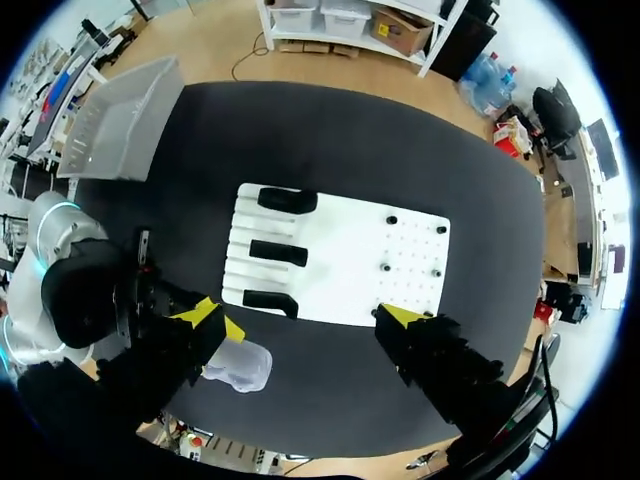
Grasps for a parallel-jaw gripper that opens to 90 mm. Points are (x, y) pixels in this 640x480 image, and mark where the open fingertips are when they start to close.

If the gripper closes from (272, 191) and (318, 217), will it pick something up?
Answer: No

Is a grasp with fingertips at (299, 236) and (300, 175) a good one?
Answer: Yes

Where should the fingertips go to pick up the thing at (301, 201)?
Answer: [[285, 222], [291, 184]]

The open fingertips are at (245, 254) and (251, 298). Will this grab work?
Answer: No

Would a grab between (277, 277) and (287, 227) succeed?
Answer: Yes

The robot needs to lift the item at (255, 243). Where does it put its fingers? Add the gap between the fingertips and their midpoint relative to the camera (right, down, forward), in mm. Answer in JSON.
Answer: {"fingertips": [[277, 269], [283, 234]], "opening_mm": 42, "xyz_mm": [-32, 22, 246]}

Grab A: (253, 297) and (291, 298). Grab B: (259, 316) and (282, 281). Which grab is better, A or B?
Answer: B

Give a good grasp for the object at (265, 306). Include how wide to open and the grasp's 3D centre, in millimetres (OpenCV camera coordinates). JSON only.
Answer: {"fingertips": [[270, 315], [274, 282]], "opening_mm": 41, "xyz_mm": [-42, 79, 241]}

